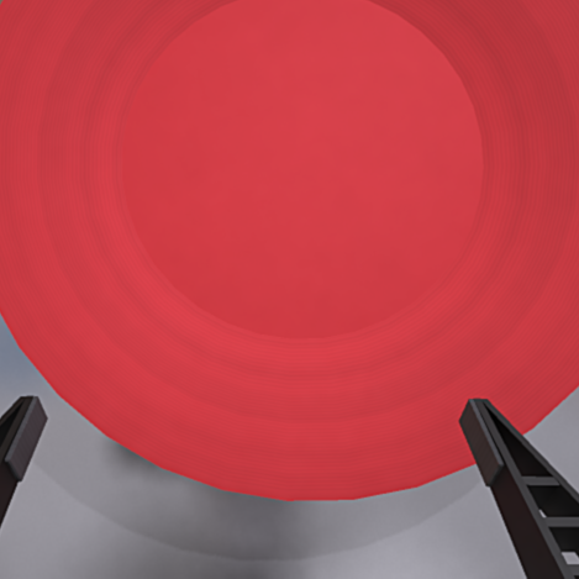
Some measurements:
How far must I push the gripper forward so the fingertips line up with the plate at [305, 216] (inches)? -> 3.3 in
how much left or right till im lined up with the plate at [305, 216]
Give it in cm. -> right 2.1 cm
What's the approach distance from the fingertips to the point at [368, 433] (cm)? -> 2.0 cm
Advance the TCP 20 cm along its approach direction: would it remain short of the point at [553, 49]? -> no
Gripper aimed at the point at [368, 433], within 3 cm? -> no
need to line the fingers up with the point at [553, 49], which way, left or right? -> right
